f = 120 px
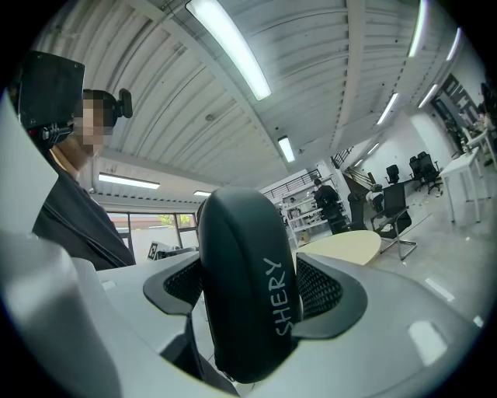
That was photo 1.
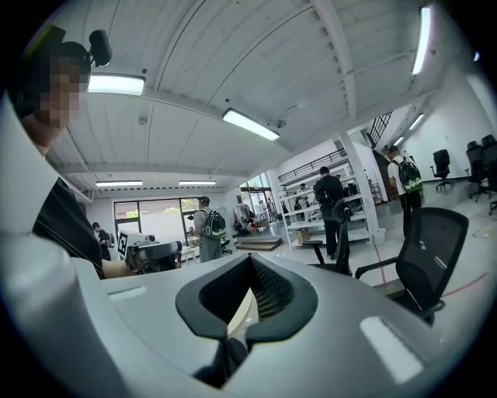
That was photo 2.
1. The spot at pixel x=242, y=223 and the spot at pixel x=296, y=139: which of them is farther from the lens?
The spot at pixel x=242, y=223
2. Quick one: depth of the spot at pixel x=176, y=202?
4.53 meters
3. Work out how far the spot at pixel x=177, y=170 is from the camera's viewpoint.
2.77 meters
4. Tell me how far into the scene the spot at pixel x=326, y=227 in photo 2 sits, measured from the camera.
1.85 meters
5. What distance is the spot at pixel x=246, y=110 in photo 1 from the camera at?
1.43 meters
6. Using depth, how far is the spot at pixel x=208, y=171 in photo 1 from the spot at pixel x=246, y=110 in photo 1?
1.91 meters
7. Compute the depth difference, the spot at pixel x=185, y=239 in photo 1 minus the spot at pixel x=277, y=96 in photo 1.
2.58 meters
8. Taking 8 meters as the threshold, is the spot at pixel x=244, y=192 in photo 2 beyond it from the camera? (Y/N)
N
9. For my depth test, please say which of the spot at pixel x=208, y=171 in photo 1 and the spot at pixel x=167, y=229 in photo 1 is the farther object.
The spot at pixel x=167, y=229 in photo 1
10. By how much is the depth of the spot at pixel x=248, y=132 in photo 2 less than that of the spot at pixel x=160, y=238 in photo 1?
0.95 meters
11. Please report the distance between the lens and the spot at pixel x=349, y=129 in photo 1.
2.76 meters
